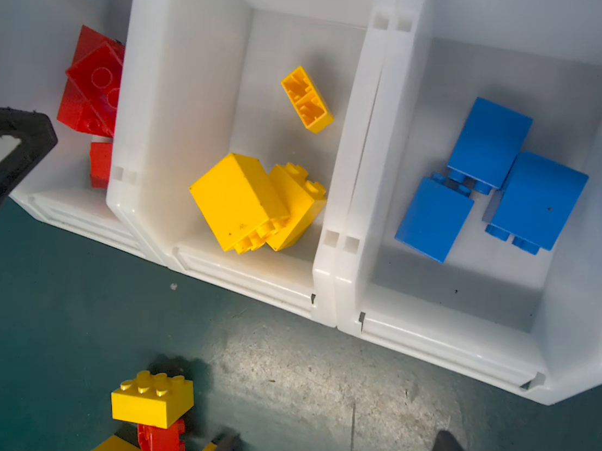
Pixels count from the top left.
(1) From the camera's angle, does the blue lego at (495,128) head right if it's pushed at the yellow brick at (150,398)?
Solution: no
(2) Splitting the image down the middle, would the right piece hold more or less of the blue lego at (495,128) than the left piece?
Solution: more
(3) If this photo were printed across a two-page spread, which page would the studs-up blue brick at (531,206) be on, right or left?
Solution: right
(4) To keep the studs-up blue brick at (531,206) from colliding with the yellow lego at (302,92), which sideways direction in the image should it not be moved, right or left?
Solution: left
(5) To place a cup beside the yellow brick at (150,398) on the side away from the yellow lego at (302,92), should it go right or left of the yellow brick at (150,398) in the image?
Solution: left
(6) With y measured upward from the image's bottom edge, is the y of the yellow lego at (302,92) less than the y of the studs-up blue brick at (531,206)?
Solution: no
